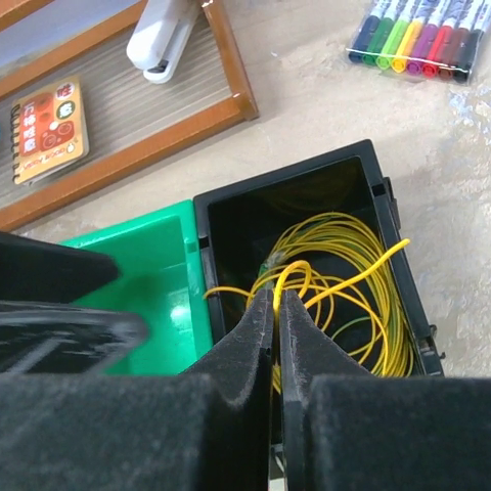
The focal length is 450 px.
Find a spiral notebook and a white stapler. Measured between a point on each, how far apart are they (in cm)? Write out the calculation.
Spiral notebook: at (48, 122), depth ≈ 43.8 cm
White stapler: at (160, 38), depth ≈ 38.9 cm
Gap in the image plane ≈ 13.8 cm
Depth gap = 43.8 - 38.9 = 4.9 cm
Distance = sqrt(gap in the image plane^2 + depth gap^2) = sqrt(13.8^2 + 4.9^2) = 14.6 cm
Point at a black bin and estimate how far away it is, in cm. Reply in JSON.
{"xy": [247, 210], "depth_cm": 30.3}
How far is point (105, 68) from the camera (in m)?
0.457
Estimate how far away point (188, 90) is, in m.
0.416
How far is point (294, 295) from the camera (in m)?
0.135
